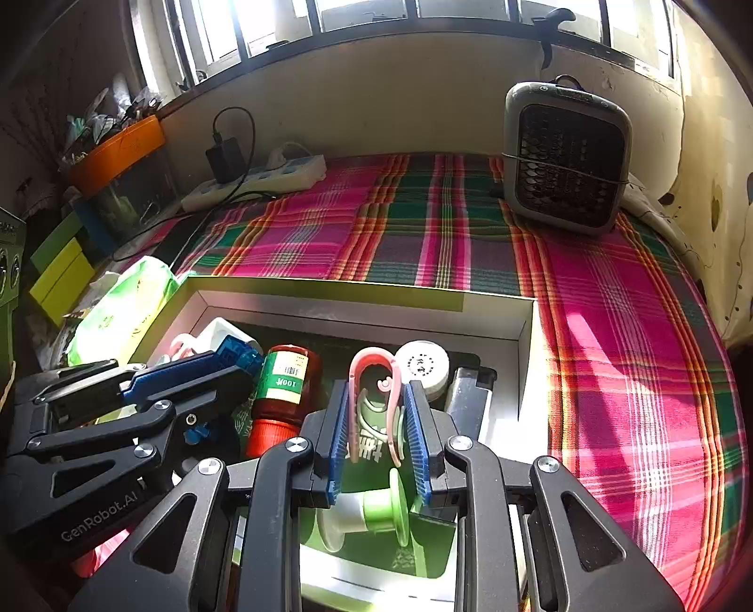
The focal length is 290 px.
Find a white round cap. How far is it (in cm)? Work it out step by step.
Pixel: (422, 360)
Opposite edges: (399, 348), (447, 382)
Size in the image = √((447 - 399)² + (382 - 348)²) = 59 px
Actual size ≈ 2.9 cm
Depth = focal length × actual size / size in the image = 290 × 2.9 / 59 = 14.3 cm
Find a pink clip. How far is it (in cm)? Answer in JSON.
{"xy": [372, 356], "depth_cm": 12.5}
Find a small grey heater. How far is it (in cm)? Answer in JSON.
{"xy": [568, 141], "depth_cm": 16.2}
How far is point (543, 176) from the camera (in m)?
0.195
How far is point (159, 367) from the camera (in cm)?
10.9
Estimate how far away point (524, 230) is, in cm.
22.9
